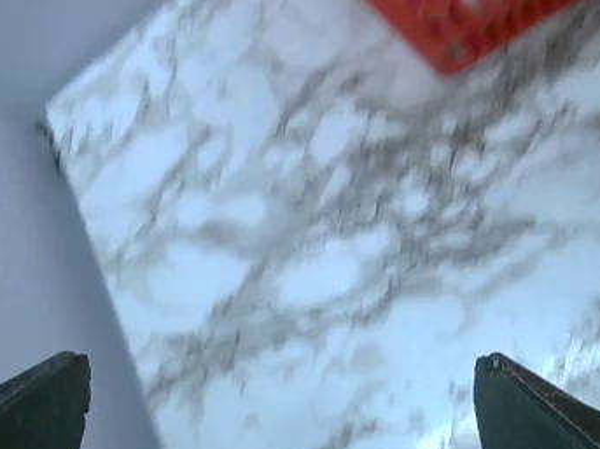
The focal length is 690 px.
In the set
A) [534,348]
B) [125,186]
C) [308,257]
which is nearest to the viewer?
[534,348]

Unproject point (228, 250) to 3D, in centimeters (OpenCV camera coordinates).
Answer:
(-6.3, 2.4, 60.9)

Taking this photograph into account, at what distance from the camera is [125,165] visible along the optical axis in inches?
27.28

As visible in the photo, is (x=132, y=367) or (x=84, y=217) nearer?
(x=132, y=367)

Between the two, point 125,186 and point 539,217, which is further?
point 125,186

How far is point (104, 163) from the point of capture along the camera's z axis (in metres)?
0.706

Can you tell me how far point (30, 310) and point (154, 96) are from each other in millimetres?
241

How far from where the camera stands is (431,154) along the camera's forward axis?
1.790 feet

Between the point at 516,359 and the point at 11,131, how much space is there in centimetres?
58.3

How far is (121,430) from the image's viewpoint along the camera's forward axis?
0.601 m

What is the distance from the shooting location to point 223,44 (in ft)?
2.211

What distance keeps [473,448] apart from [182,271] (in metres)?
0.299

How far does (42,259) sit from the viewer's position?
2.194ft

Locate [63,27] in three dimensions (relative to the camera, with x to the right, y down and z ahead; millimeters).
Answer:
(-239, -199, 710)

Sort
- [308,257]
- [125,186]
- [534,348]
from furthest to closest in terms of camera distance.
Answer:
[125,186] > [308,257] > [534,348]

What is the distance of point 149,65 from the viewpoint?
2.337ft

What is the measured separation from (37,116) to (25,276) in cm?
23.2

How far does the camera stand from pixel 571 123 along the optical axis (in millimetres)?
502

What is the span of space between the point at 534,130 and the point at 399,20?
14.3 centimetres

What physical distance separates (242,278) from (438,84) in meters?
0.230

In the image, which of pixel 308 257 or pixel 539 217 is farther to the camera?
pixel 308 257

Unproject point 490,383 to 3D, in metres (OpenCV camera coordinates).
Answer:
(0.037, 0.031, 0.132)

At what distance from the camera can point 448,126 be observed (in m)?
0.545
